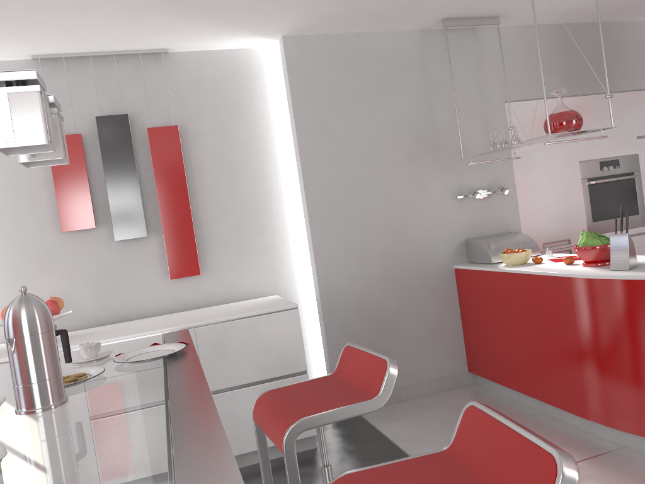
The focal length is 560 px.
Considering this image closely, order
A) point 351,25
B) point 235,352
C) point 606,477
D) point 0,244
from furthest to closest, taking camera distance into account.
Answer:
point 351,25, point 0,244, point 235,352, point 606,477

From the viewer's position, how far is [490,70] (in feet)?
13.7

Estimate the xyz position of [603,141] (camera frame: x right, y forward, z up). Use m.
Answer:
(2.25, 4.47, 0.80)

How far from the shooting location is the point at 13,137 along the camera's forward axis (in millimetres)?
1136

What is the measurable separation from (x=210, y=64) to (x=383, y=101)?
123cm

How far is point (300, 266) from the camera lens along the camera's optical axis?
3.98m

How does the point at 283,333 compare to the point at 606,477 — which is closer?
the point at 606,477

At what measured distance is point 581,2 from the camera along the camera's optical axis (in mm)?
3939

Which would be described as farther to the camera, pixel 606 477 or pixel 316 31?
pixel 316 31

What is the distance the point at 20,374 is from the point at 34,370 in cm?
3

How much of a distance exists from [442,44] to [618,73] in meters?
1.58

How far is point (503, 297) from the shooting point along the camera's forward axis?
140 inches

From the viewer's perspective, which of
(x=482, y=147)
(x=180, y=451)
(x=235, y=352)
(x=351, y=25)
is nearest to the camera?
(x=180, y=451)

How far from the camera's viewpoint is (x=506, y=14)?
3964 mm

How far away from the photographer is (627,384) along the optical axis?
2.71m

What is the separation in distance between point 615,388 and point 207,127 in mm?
2884

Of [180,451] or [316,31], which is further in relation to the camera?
[316,31]

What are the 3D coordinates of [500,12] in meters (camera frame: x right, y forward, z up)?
(1.24, 3.90, 1.60)

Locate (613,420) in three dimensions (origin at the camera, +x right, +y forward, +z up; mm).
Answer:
(1464, 2807, -897)

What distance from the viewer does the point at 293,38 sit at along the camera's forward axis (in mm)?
3759

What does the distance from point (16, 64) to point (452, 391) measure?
3.61 m

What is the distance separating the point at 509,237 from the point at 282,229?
1.63 m

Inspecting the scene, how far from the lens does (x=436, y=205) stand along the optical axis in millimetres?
4052
